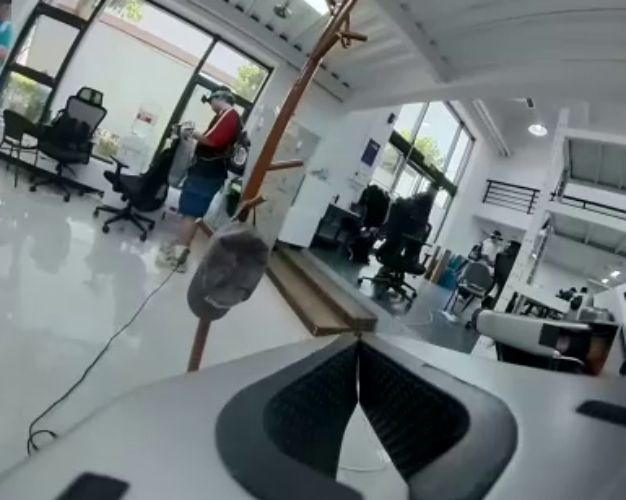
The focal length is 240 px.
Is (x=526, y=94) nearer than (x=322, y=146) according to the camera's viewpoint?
Yes

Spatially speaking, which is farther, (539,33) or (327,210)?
(327,210)

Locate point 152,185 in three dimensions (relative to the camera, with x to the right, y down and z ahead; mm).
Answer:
(-1506, -540, 2067)

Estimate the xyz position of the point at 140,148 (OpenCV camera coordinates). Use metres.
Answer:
(-2.026, -1.078, 2.438)

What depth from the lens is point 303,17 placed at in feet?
6.975

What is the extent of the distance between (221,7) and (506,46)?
3.391 metres

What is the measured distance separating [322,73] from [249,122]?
138.1 centimetres

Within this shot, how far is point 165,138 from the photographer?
294.9 cm

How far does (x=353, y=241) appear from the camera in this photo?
440.3 cm

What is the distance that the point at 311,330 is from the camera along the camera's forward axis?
6.743ft

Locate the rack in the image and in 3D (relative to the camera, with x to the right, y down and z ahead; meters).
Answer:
(275, 135), at (-0.093, -0.262, 0.529)

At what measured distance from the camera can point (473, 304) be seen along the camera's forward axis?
3432 mm

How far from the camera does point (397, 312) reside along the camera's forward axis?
8.571 feet

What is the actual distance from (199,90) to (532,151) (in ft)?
27.568

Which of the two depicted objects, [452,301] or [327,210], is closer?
[452,301]

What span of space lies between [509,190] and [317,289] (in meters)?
7.035

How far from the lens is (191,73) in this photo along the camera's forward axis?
8.975ft

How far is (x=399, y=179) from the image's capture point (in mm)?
5032
